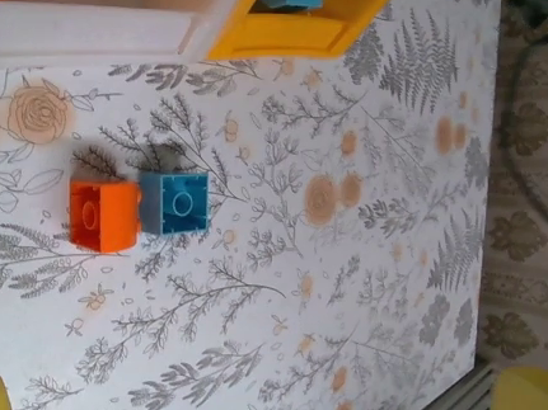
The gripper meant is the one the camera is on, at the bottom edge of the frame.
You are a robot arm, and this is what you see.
(1) How far ahead, along the approach direction, is the blue lego at (173, 206) from the gripper fingers?
Solution: 165 mm
(2) Is the gripper lined up with the blue lego at (173, 206) to within 40 mm? Reply YES or NO.
Solution: NO
(3) How far across, left or right, is the red-orange lego at (104, 225) from the jaws?
Solution: left: 64 mm
(4) How far do the fingertips need to slide left or right to match up with the white bin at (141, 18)?
Solution: left: 45 mm
